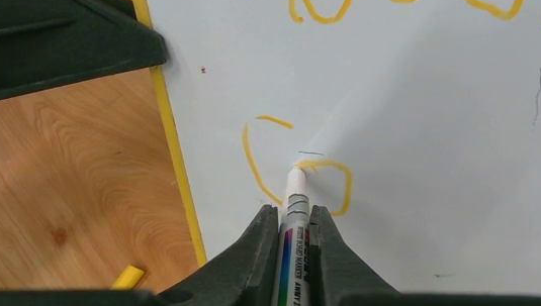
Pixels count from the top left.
1. what is distance of the white marker at (291, 269) to the camera
A rough figure will do.
I'd say 11 cm.
2. Depth estimate for pixel (18, 73), please. A rough figure will do.
It's about 19 cm away.
3. What's the camera depth reading for pixel (52, 104)? A rough figure will do.
Roughly 40 cm.
